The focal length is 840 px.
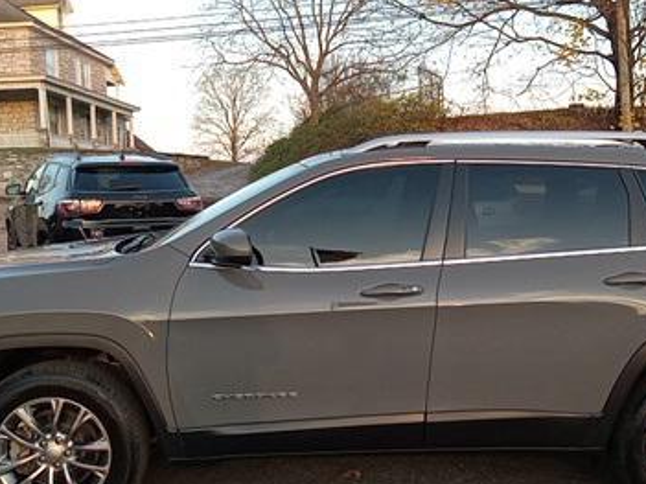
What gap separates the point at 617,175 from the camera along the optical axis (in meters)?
3.85

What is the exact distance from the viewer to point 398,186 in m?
3.85

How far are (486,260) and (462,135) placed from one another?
2.51ft

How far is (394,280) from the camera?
12.0 feet

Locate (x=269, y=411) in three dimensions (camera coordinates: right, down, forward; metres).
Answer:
(-0.23, 0.75, 3.69)

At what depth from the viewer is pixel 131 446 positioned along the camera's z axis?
3736mm

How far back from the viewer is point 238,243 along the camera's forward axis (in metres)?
3.60

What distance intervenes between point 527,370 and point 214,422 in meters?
1.40

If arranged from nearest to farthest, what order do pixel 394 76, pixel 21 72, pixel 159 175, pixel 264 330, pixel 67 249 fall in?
1. pixel 264 330
2. pixel 67 249
3. pixel 159 175
4. pixel 394 76
5. pixel 21 72

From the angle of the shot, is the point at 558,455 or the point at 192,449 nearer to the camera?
the point at 192,449

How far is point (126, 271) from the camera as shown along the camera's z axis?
3.75 metres

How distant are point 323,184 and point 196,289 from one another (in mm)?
745

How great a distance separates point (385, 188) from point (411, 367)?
82 centimetres

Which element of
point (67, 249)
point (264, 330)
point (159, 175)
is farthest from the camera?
point (159, 175)

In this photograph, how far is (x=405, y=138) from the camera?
13.6ft

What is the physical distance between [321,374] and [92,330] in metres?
1.00

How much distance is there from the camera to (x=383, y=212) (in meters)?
3.81

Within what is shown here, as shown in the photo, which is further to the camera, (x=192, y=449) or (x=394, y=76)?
(x=394, y=76)

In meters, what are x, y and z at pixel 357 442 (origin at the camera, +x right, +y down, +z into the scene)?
(0.16, 0.90, 3.72)

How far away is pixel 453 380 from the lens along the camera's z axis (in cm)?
367

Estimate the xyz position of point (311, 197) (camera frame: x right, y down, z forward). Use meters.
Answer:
(-0.05, -0.20, 3.85)

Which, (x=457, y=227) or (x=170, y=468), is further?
(x=170, y=468)

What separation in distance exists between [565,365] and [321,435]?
44.5 inches
